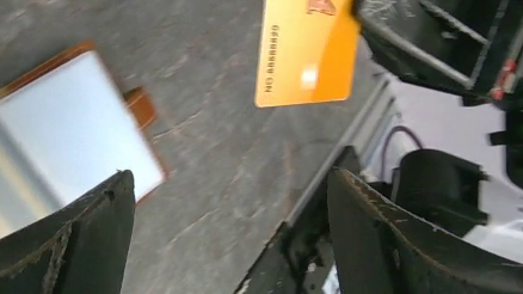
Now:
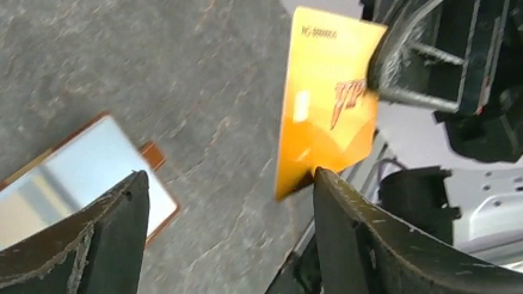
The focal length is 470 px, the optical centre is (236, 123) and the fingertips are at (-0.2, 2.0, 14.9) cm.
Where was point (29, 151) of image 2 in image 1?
out of view
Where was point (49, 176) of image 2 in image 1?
out of view
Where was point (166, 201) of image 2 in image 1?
[151, 168]
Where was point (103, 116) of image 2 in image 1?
[83, 52]
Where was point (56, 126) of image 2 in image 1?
[16, 52]
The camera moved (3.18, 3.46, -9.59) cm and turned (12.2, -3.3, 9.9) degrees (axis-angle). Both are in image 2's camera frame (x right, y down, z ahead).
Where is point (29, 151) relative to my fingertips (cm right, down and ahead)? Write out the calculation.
Same point in image 1: out of view, so can't triangulate
Depth by eye ≈ 33.8 cm
Right of the camera = (x - centre x) × depth / focal length = (29 - 236) × 33.8 / 470 = -14.9 cm
Down from the camera = (y - centre y) × depth / focal length = (151 - 123) × 33.8 / 470 = 2.0 cm
Offset = (right, down, depth) - fingertips = (-14.9, 2.0, 33.8) - (-0.2, 2.0, 14.9) = (-14.7, 0.0, 18.9) cm
Between the fingers? no
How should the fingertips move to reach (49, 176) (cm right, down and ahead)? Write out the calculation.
Same point in image 1: out of view, so can't triangulate
Depth by eye ≈ 32.9 cm
Right of the camera = (x - centre x) × depth / focal length = (49 - 236) × 32.9 / 470 = -13.1 cm
Down from the camera = (y - centre y) × depth / focal length = (176 - 123) × 32.9 / 470 = 3.7 cm
Offset = (right, down, depth) - fingertips = (-13.1, 3.7, 32.9) - (-0.2, 2.0, 14.9) = (-12.9, 1.7, 18.0) cm
Between the fingers? no
